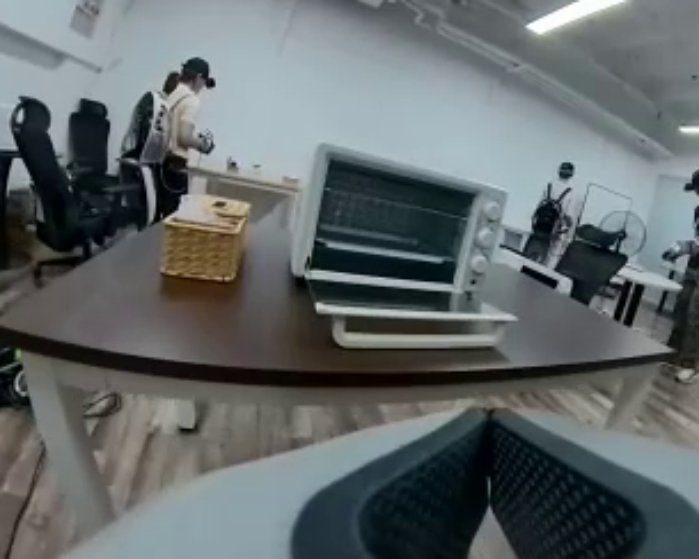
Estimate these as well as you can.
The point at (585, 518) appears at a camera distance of 0.2 feet.
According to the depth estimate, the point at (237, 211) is 2.5 feet from the camera.
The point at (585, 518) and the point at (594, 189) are 19.0 feet apart.
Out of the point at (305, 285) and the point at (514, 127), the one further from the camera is the point at (514, 127).
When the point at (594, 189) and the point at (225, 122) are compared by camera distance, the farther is the point at (594, 189).
